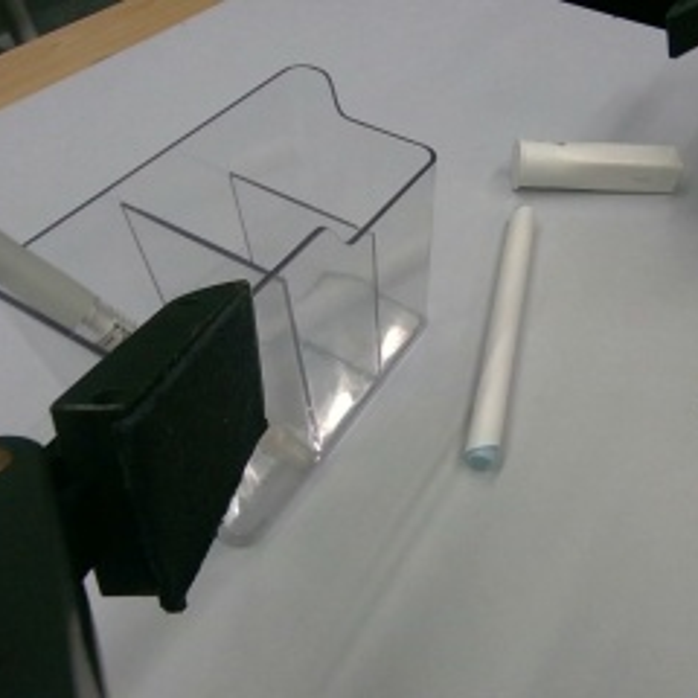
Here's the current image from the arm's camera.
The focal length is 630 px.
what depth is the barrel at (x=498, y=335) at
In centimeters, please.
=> ~26.8 centimeters.
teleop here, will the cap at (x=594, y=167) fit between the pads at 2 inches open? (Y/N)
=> Y.
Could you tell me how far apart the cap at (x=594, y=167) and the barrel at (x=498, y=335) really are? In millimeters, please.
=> ~125 millimeters.
